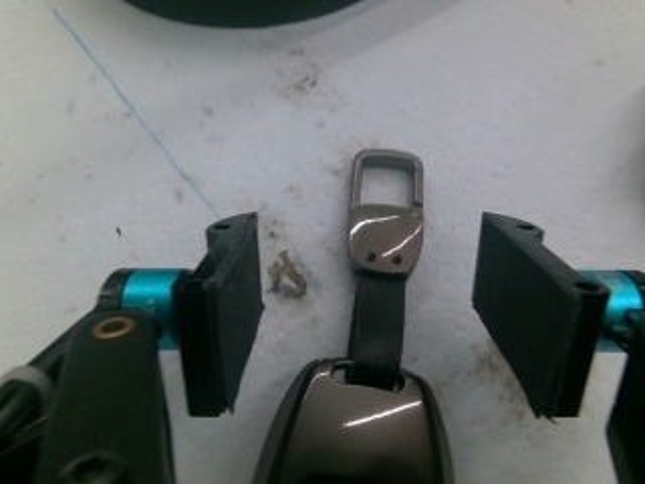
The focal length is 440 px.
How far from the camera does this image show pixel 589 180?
13.7cm

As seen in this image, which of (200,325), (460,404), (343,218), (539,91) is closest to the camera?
(200,325)

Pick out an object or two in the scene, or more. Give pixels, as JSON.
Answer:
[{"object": "key fob", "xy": [377, 333]}]

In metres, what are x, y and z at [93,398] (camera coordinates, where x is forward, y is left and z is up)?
(0.053, 0.027, -0.019)

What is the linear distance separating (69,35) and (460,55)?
0.492 ft

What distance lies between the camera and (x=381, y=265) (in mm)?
115

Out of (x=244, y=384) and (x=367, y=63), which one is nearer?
(x=244, y=384)

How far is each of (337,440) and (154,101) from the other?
130 millimetres

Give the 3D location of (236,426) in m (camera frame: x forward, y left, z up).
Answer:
(0.106, 0.021, -0.044)

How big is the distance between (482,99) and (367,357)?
109 millimetres

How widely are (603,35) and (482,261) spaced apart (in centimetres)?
13.6

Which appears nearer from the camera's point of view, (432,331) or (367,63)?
(432,331)

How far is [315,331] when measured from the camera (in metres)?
0.12

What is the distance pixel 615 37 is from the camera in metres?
0.17

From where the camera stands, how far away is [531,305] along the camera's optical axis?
77 millimetres

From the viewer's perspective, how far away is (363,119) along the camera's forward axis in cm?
14.9

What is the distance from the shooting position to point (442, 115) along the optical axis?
0.492 feet

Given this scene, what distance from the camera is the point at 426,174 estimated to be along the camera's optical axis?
0.456 feet
